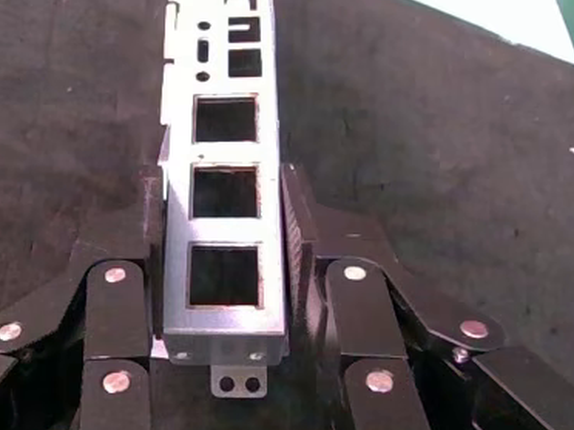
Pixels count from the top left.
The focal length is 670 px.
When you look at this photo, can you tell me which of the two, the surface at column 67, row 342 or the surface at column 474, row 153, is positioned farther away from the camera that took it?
the surface at column 474, row 153
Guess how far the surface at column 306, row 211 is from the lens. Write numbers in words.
fourteen centimetres
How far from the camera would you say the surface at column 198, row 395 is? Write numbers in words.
nineteen centimetres
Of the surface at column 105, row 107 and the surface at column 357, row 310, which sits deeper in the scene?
the surface at column 105, row 107
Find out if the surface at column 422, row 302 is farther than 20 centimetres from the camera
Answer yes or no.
no
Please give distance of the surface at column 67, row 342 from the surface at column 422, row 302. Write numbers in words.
six centimetres
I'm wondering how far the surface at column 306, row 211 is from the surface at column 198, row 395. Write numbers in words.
seven centimetres
